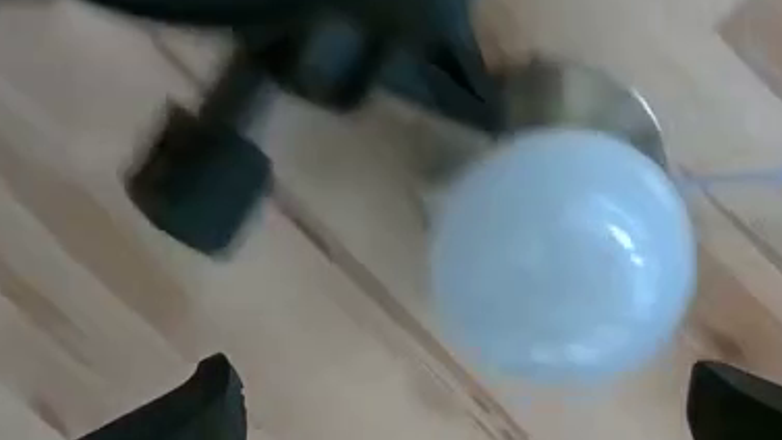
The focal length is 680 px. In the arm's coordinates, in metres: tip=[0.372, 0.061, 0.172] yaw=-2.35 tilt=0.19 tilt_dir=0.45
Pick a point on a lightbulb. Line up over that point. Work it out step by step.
Lightbulb: at (561, 256)
Going straight down, the gripper lands at: (490, 296)
Gap right in the picture ≈ 0.015 m
Gap up in the picture ≈ 0.011 m
Picture right, in the arm's axes = (cos(yaw), sin(yaw)) = (cos(-2.35), sin(-2.35)) = (-0.703, -0.711)
Picture up, in the arm's axes = (-sin(yaw), cos(yaw)) = (0.711, -0.703)
Move = gap right · picture right + gap up · picture up = 0.015 · (-0.703, -0.711) + 0.011 · (0.711, -0.703) = (-0.003, -0.018) m
New position = tip + move = (0.372, 0.061) + (-0.003, -0.018) = (0.369, 0.043) m
Distance to move = √((-0.003)² + (-0.018)²) = 0.018 m
Already lined up (within 0.02 m)? 0.018 < 0.02, so yes
